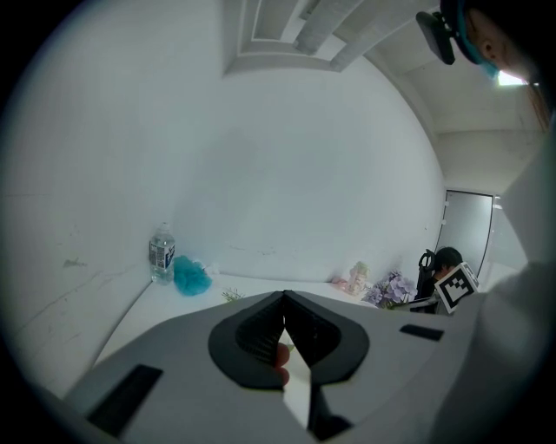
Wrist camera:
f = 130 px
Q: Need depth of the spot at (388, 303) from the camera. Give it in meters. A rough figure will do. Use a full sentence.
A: From the lens, the spot at (388, 303) is about 0.22m away.
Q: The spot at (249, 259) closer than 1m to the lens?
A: yes
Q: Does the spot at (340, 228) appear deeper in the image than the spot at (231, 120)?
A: yes
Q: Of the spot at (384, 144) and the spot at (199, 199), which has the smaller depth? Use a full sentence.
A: Between the spot at (384, 144) and the spot at (199, 199), the one closer to the camera is the spot at (199, 199).
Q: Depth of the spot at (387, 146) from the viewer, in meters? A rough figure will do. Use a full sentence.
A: From the viewpoint of this photo, the spot at (387, 146) is 0.66m away.
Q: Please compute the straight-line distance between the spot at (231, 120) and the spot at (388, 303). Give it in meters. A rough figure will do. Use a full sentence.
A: The Euclidean distance from the spot at (231, 120) to the spot at (388, 303) measures 0.75m.
